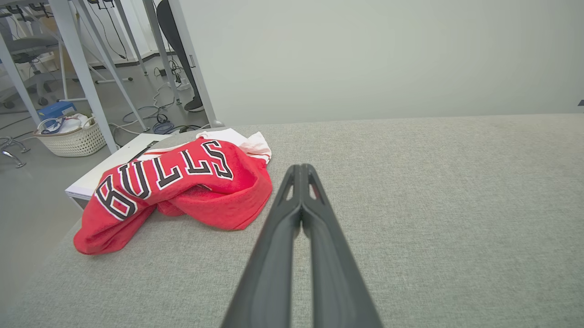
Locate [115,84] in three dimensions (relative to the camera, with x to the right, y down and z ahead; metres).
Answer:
(-1.720, -0.713, 2.113)

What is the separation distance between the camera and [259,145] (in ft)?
1.14

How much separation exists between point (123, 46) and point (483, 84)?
3.03 metres

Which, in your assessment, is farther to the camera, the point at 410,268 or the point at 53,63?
the point at 53,63

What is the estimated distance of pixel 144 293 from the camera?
215mm

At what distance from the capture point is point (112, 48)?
91.13 inches

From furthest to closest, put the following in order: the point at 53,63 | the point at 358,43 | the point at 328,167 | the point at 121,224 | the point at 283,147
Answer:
1. the point at 53,63
2. the point at 358,43
3. the point at 283,147
4. the point at 328,167
5. the point at 121,224

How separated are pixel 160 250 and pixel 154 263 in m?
0.01

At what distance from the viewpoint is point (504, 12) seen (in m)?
0.49

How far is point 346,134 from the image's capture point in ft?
1.32

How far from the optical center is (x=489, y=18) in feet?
1.64

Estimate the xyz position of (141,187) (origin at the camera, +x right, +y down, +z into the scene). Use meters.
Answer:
(-0.164, 0.033, 0.239)

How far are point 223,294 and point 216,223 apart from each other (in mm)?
74

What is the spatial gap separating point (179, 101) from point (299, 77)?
4.072 feet

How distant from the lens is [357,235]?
0.784 feet

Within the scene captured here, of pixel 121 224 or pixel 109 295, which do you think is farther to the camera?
pixel 121 224

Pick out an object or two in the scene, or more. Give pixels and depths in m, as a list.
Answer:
- garment [183,186]: 0.248 m
- woven basket [73,134]: 1.046 m

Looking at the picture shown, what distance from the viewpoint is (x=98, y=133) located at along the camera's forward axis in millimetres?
1124
